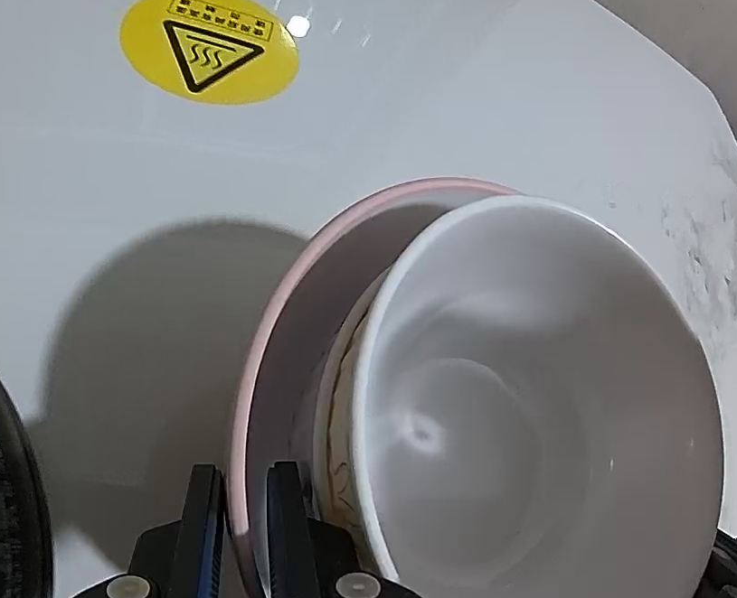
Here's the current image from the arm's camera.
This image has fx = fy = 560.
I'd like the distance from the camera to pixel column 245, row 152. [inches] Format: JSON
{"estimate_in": 9.6}
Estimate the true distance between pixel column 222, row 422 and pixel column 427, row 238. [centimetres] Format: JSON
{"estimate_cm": 11.8}
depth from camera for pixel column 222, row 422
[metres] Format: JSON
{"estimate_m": 0.193}
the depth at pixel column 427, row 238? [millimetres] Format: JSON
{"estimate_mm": 111}
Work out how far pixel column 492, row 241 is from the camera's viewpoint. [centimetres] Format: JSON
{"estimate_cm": 13.4}
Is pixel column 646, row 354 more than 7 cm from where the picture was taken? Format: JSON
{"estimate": true}
